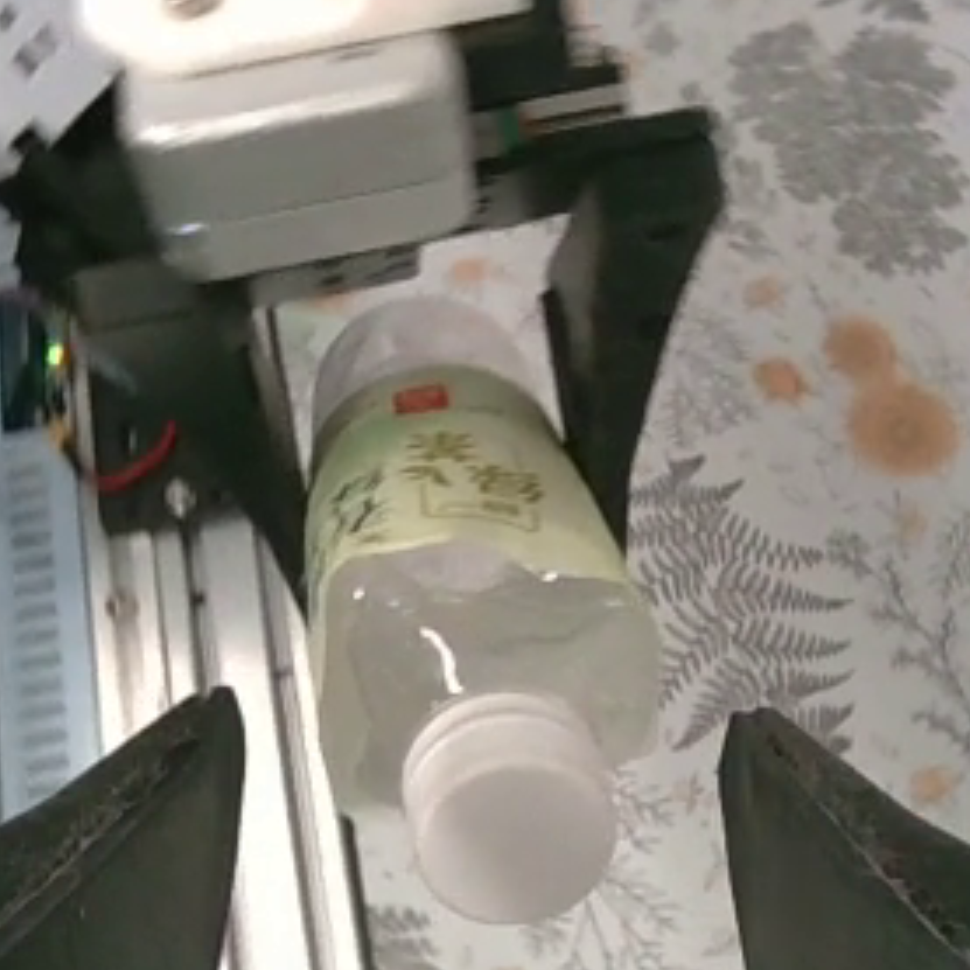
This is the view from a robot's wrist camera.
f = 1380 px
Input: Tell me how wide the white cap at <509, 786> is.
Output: About 3.0 cm.
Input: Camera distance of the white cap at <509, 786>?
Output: 19.1 cm.
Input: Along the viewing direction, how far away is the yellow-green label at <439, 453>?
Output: 25.9 cm, roughly.
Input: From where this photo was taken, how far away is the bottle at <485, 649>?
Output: Around 22.1 cm.
